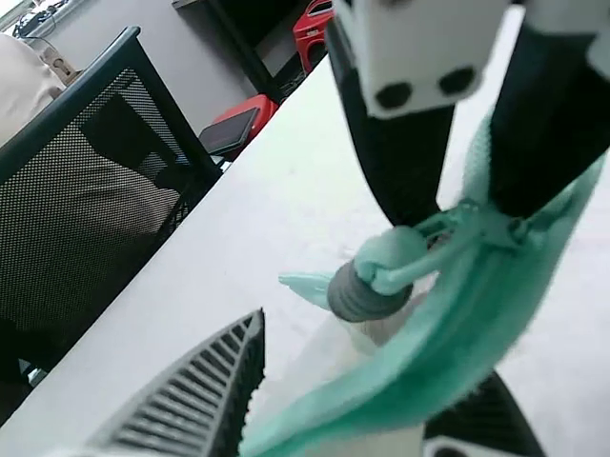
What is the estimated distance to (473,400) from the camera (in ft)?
0.273

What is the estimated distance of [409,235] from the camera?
0.129 meters

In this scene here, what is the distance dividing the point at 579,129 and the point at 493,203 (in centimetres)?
2.9

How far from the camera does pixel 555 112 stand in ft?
0.294

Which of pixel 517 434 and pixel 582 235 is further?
pixel 582 235

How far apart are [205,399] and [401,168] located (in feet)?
0.223

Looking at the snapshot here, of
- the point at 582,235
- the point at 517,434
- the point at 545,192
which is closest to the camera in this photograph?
the point at 517,434

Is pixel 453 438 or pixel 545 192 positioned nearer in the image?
pixel 453 438

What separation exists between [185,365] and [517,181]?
0.093 meters

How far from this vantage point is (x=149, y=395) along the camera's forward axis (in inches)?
3.40

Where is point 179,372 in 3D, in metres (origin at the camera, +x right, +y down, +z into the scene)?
(-0.028, 0.031, 0.094)

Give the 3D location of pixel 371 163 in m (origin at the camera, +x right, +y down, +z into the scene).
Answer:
(0.015, -0.016, 0.099)

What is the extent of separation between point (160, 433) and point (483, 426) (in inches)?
2.32

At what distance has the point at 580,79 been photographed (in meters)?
0.080

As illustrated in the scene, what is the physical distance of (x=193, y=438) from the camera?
0.081m

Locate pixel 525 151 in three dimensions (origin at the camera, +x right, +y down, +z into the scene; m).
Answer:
(0.052, -0.019, 0.102)

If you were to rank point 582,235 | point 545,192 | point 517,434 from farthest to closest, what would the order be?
point 582,235, point 545,192, point 517,434

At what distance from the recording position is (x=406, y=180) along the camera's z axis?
10.6 cm

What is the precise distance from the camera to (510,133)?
0.339 feet

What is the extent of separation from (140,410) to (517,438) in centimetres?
7.0

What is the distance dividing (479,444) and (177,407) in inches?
2.28

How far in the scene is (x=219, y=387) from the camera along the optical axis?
0.097 m
